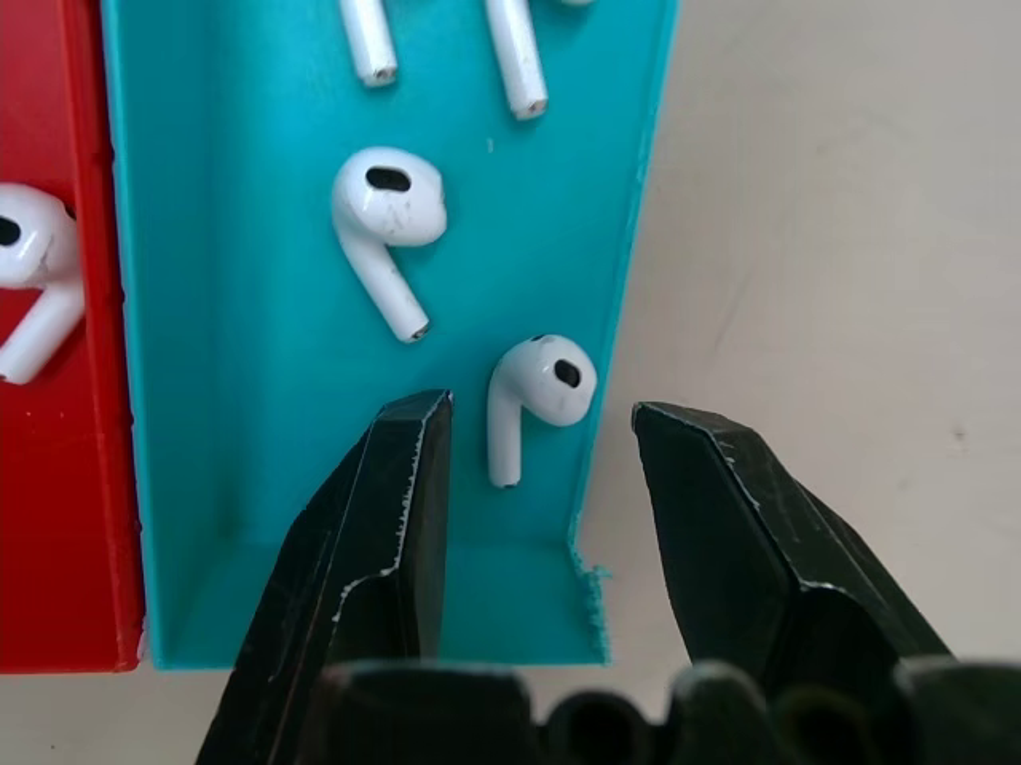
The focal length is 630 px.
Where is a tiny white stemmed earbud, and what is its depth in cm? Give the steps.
Position in the image: (540, 399)
Edges: (487, 442), (582, 348)
Span in the image = sqrt((582 - 487)**2 + (442 - 348)**2) = 134 px
Actual span ~ 2.4 cm
Depth = focal length * actual span / span in the image = 630 * 2.4 / 134 = 11.3 cm
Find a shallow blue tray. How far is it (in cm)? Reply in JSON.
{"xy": [241, 477], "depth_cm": 11.5}
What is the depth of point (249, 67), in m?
0.097
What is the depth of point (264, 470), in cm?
11.6
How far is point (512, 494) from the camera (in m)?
0.123
